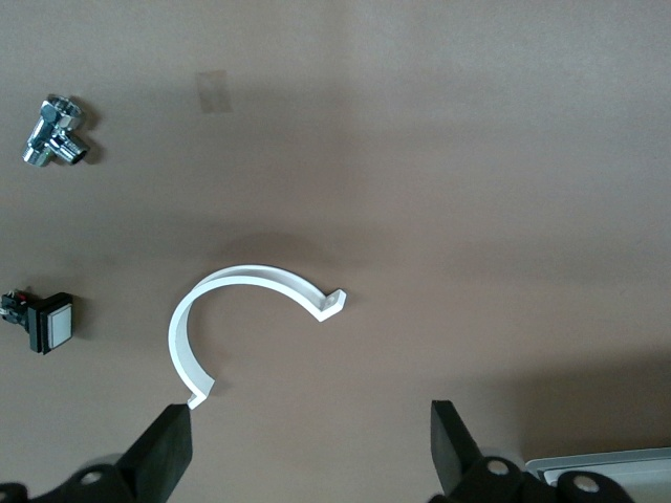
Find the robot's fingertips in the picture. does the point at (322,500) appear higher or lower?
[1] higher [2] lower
2

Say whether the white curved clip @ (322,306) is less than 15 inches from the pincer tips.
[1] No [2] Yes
2

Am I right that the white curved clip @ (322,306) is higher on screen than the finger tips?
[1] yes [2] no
1

